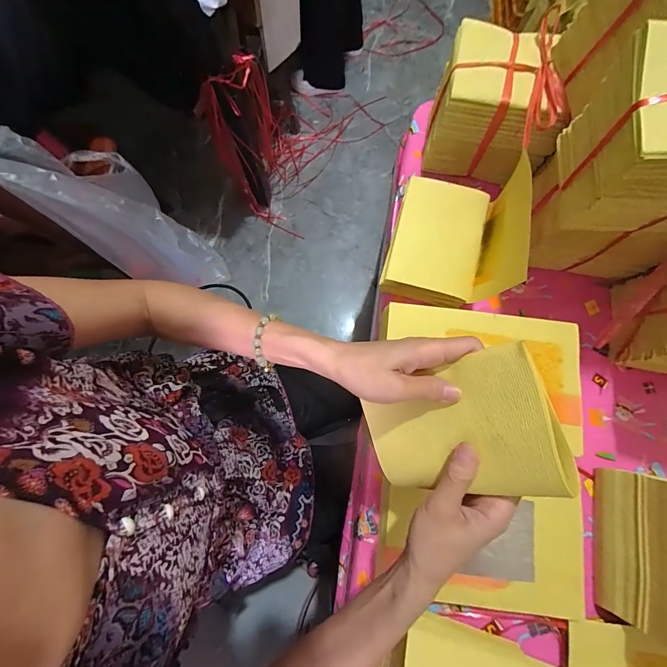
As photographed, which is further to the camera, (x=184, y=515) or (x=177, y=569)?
(x=184, y=515)

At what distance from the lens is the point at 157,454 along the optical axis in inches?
10.78

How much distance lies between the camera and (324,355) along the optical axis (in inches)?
11.19

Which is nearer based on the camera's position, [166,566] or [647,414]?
[166,566]

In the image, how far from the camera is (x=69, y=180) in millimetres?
608

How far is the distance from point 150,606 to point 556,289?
1.943 feet

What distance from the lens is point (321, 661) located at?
28.9cm

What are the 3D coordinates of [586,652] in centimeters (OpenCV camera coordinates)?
(29.9, 37.7, 39.5)

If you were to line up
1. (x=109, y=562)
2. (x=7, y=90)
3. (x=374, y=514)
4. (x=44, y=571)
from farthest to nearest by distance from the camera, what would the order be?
(x=7, y=90) > (x=374, y=514) > (x=109, y=562) > (x=44, y=571)

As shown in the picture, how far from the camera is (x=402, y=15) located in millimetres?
1477

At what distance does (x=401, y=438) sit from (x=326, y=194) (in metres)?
1.228

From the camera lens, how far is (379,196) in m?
1.346

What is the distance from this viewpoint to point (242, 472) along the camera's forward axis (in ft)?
1.542

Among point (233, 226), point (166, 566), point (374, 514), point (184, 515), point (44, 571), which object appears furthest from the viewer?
point (233, 226)

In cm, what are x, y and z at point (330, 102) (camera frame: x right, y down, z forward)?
(-1.5, -99.8, 144.2)

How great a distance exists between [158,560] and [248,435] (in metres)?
0.272

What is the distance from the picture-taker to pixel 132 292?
1.079ft

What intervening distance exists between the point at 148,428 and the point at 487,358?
28.7 cm

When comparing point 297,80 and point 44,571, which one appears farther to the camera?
point 297,80

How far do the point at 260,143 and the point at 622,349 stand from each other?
1304 millimetres

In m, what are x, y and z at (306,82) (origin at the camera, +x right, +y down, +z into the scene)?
(-0.112, -1.047, 1.397)

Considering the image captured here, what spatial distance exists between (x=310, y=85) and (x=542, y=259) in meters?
1.381

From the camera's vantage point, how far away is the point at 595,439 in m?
0.459
